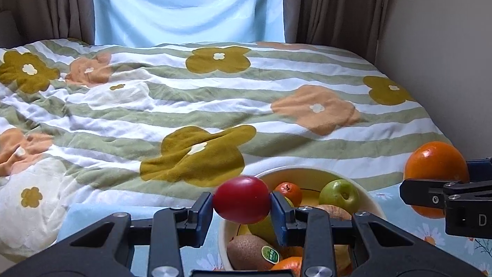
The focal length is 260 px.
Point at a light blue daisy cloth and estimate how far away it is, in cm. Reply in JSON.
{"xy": [204, 257], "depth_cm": 26.7}
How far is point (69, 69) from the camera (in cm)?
95.6
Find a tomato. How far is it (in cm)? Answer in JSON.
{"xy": [241, 200], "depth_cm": 13.8}
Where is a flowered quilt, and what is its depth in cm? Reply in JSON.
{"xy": [68, 121], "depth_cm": 74.0}
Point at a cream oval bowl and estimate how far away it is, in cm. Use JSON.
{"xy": [311, 179], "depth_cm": 32.7}
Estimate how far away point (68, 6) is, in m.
1.046
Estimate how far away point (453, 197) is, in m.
0.098
